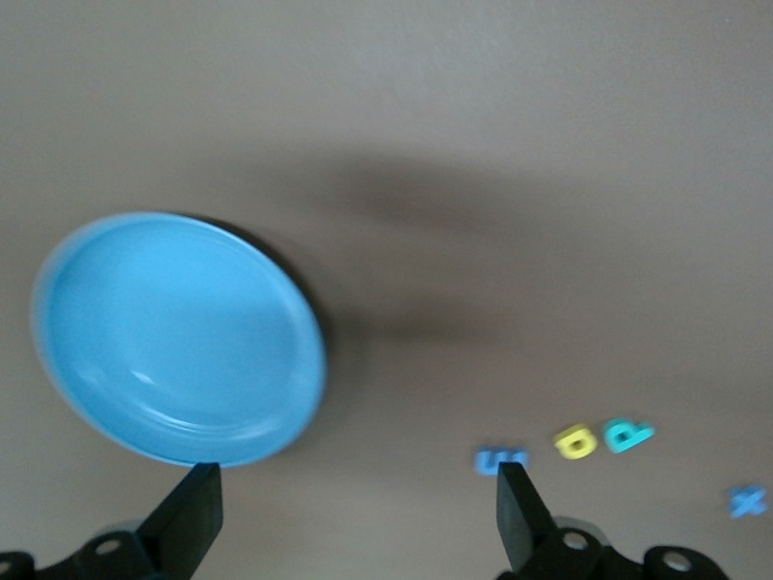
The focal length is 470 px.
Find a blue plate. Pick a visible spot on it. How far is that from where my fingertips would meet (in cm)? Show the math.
Where the fingertips would meet: at (360, 472), depth: about 16.4 cm
Blue plate: at (178, 338), depth: about 34.1 cm
Forward = object depth - fingertip depth = 34.1 - 16.4 = 17.7 cm
Right of the fingertips: about -14.5 cm
Down from the fingertips: about -3.0 cm
Distance = sqrt(forward^2 + right^2 + down^2) = sqrt(17.7^2 + (-14.5)^2 + (-3.0)^2) = 23.1 cm
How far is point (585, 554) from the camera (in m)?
0.099
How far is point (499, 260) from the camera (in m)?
0.314
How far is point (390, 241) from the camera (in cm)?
31.2
